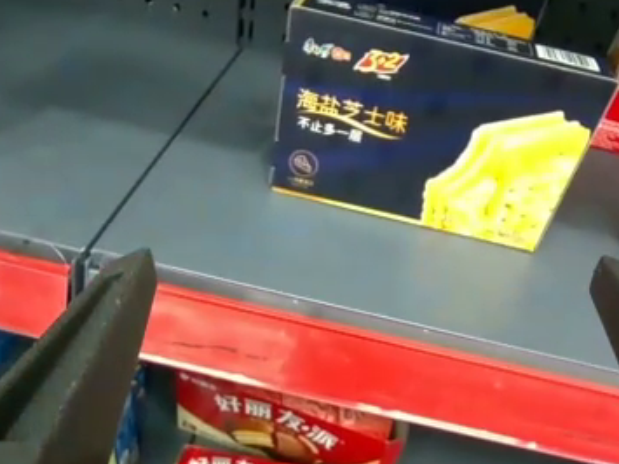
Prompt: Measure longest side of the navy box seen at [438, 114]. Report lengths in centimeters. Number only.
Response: 16.6

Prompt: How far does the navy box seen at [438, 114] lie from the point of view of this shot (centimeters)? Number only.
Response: 30.2

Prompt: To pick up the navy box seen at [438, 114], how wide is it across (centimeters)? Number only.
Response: 10.8

